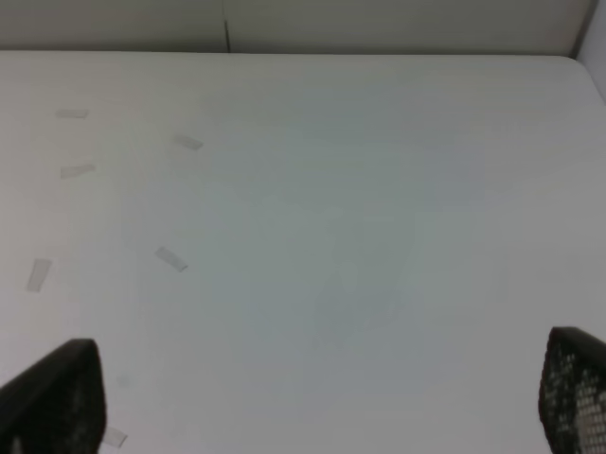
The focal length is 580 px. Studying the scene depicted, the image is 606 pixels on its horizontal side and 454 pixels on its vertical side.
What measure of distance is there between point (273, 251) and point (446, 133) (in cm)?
22.5

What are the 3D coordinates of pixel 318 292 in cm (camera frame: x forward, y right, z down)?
(44.3, 1.1, 5.0)

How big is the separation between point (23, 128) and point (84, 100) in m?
0.066

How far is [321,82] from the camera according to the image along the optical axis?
0.627 metres

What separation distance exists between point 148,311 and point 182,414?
8.7 centimetres

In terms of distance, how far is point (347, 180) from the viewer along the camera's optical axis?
0.527 meters

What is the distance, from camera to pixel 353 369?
1.312 ft

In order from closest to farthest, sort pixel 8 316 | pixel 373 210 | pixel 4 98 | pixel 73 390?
pixel 73 390 < pixel 8 316 < pixel 373 210 < pixel 4 98

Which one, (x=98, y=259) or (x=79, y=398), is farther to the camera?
(x=98, y=259)

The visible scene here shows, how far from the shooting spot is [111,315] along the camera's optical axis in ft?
1.399

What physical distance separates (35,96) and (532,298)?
51.2 centimetres

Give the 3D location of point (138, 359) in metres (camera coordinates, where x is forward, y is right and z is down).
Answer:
(0.402, -0.115, 0.092)

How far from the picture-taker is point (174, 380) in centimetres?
39.2

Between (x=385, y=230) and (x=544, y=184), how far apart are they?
0.159 meters

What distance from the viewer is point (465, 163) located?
0.544 metres

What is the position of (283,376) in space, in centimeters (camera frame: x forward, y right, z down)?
(39.5, -1.5, 10.2)

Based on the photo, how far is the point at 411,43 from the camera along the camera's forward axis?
26.06 inches

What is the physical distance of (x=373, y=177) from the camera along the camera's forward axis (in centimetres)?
52.9

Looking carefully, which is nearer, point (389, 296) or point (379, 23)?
point (389, 296)

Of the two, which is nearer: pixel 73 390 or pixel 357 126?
pixel 73 390

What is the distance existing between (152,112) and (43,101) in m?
0.114

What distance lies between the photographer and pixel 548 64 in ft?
2.146

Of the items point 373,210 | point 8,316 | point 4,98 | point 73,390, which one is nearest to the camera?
point 73,390
